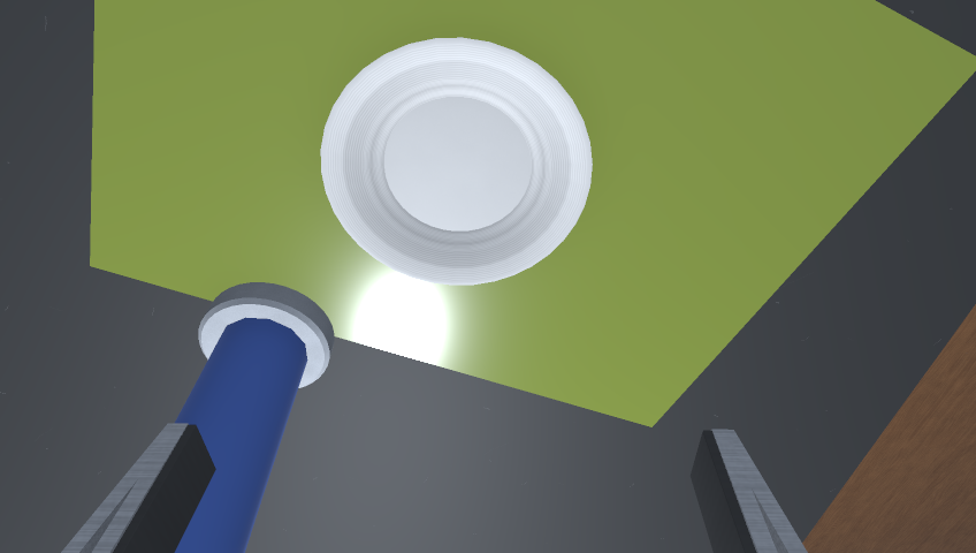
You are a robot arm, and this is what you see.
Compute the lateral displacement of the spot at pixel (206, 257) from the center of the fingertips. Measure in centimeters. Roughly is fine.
left by 19
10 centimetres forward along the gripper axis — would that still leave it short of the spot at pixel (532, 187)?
Yep
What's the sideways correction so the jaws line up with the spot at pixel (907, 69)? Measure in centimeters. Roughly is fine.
right by 23
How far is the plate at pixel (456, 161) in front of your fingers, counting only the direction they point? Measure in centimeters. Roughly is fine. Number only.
26
